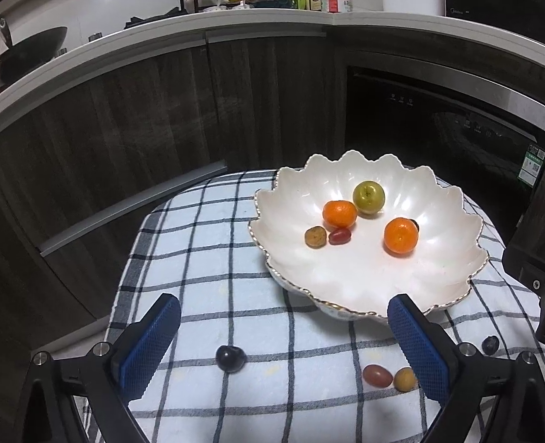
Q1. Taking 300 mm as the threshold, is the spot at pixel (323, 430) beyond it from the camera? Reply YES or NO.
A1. NO

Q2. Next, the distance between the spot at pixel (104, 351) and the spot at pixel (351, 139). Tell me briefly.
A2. Roughly 837 mm in a straight line.

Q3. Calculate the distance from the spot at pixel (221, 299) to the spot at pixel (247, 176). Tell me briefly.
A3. About 269 mm, straight-line.

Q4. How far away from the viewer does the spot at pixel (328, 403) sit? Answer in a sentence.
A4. Its depth is about 179 mm.

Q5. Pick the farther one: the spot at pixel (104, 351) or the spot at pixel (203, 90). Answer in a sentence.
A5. The spot at pixel (203, 90) sits farther back.

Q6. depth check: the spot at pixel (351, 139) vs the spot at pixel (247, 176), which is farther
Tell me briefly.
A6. The spot at pixel (351, 139), I'd say.

